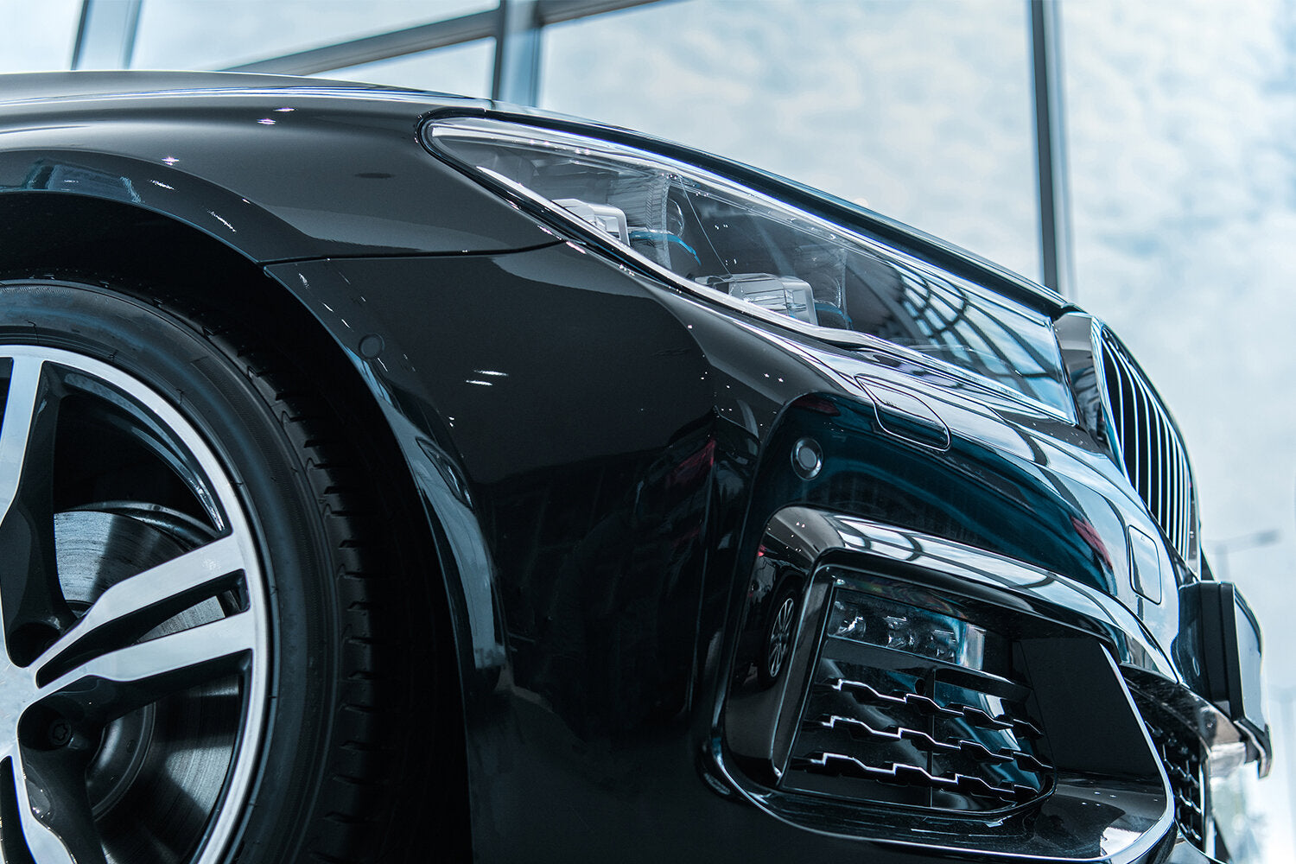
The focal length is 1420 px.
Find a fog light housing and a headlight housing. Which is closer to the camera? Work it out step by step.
Fog light housing: pixel (907, 628), depth ≈ 116.1 cm
Headlight housing: pixel (756, 251), depth ≈ 128.0 cm
Comparison: 116.1 < 128.0
Closer to the camera: fog light housing
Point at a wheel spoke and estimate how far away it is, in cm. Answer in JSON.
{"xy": [152, 670], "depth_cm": 113.4}
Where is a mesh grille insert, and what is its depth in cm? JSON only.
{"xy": [915, 733], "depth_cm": 115.5}
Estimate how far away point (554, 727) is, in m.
1.068
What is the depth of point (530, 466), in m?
1.093
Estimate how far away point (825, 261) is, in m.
1.319
